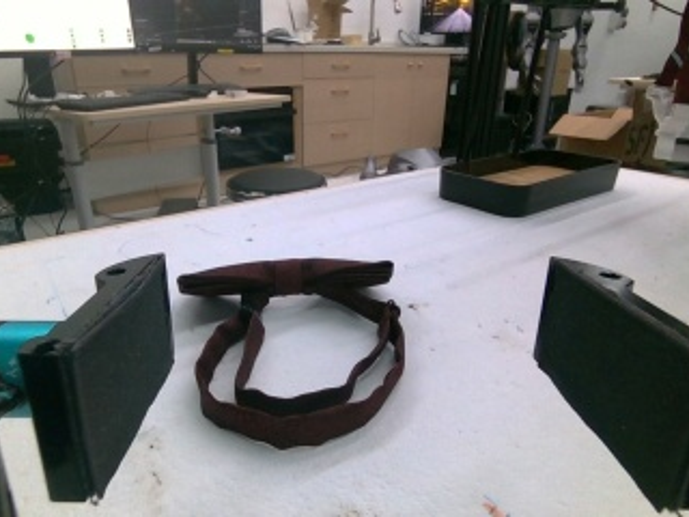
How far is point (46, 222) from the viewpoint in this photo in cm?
217.1

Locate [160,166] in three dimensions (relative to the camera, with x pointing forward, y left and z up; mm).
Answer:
(1881, 764, 379)

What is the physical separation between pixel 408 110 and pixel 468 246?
10.541 feet

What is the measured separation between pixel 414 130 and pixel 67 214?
2384 millimetres

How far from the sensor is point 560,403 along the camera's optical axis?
0.20 m

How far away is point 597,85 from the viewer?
12.578 feet

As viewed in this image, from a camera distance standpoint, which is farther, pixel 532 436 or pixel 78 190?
pixel 78 190

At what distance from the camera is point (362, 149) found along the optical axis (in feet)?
10.79

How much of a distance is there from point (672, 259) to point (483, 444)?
0.27 meters

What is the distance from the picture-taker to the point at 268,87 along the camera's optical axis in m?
2.72

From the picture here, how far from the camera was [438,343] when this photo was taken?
0.25 meters

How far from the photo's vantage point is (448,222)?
1.383ft

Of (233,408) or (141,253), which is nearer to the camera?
(233,408)

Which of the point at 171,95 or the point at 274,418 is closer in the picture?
the point at 274,418

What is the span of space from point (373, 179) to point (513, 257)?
0.24 meters

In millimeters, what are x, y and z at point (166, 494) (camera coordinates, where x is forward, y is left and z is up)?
(154, 61, -81)

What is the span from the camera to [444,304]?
28.3cm
